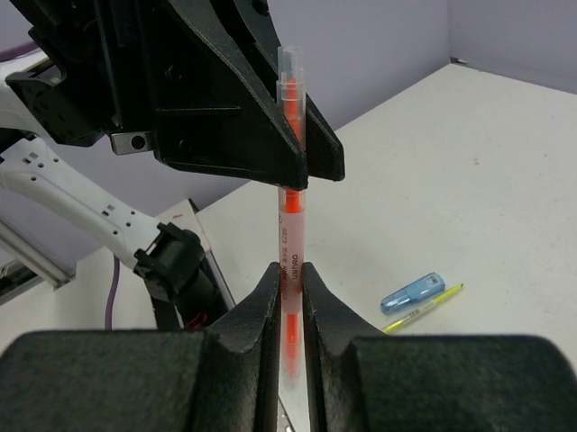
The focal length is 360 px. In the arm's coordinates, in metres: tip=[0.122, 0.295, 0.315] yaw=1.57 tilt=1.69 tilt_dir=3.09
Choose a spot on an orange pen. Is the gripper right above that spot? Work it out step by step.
Orange pen: pixel (291, 94)
Going straight down, the gripper lands: below the picture
Gap right in the picture ≈ 0.021 m
Gap up in the picture ≈ 0.018 m
Picture right, in the arm's axes = (cos(yaw), sin(yaw)) = (cos(1.57), sin(1.57)) = (0.001, 1.000)
Picture up, in the arm's axes = (-sin(yaw), cos(yaw)) = (-1.000, 0.001)
Move = gap right * picture right + gap up * picture up = 0.021 * (0.001, 1.000) + 0.018 * (-1.000, 0.001) = (-0.018, 0.021) m
Target = tip + move = (0.122, 0.295) + (-0.018, 0.021) = (0.104, 0.316) m
Distance to move = sqrt((-0.018)^2 + 0.021^2) = 0.028 m
Lined up (within 0.02 m)? 0.028 >= 0.02, so no
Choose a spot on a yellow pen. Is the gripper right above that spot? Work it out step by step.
Yellow pen: pixel (417, 312)
Going straight down, the gripper lands: below the picture
Gap right in the picture ≈ 0.060 m
Gap up in the picture ≈ 0.147 m
Picture right, in the arm's axes = (cos(yaw), sin(yaw)) = (cos(1.57), sin(1.57)) = (0.001, 1.000)
Picture up, in the arm's axes = (-sin(yaw), cos(yaw)) = (-1.000, 0.001)
Move = gap right * picture right + gap up * picture up = 0.060 * (0.001, 1.000) + 0.147 * (-1.000, 0.001) = (-0.147, 0.060) m
Target = tip + move = (0.122, 0.295) + (-0.147, 0.060) = (-0.025, 0.355) m
Distance to move = sqrt((-0.147)^2 + 0.060^2) = 0.159 m
Lined up (within 0.02 m)? 0.159 >= 0.02, so no
